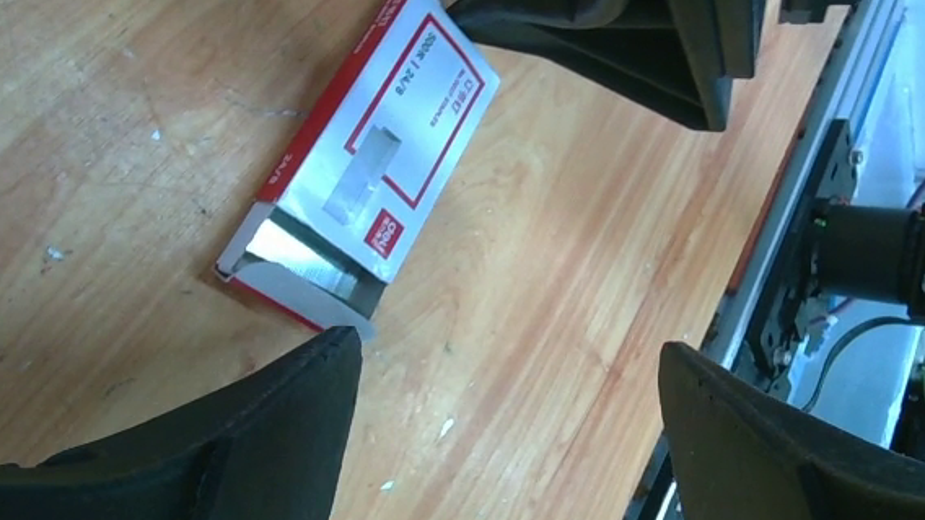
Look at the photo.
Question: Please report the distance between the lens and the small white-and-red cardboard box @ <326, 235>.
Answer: 6in.

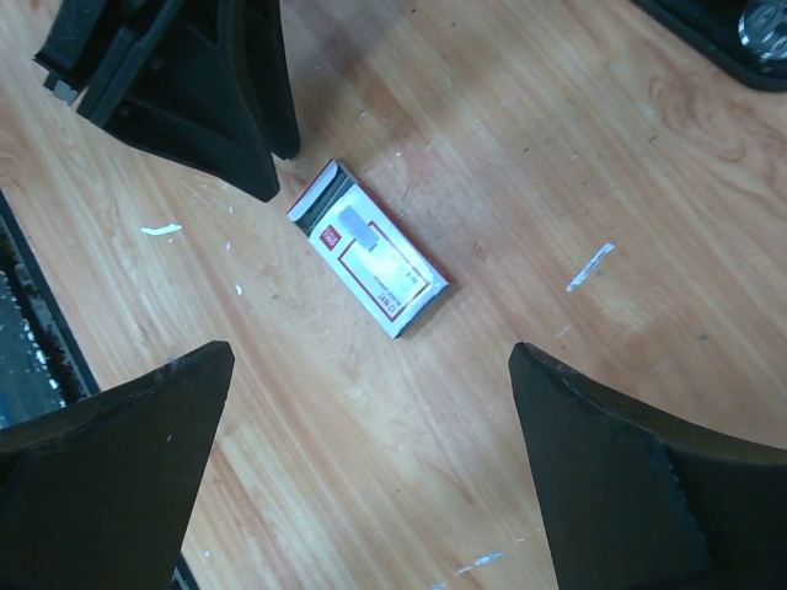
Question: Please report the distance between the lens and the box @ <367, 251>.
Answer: 9in.

